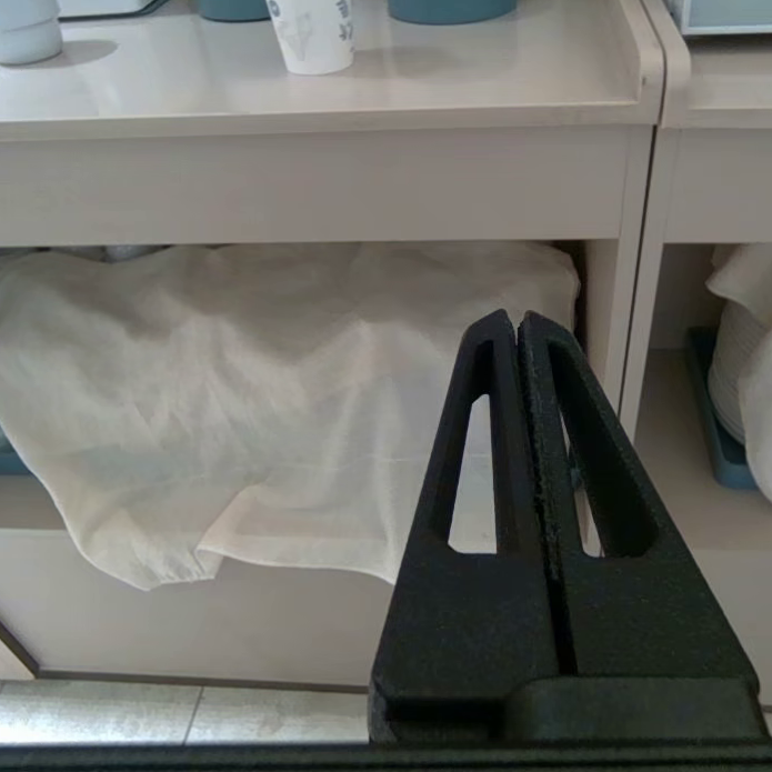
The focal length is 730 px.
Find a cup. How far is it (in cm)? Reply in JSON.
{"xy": [323, 12], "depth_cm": 51.6}
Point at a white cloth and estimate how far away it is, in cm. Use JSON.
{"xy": [219, 379], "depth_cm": 79.6}
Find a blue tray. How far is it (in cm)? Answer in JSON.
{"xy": [723, 448], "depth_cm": 84.4}
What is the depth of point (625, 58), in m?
0.511
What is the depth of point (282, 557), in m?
0.823
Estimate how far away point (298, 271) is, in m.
0.856
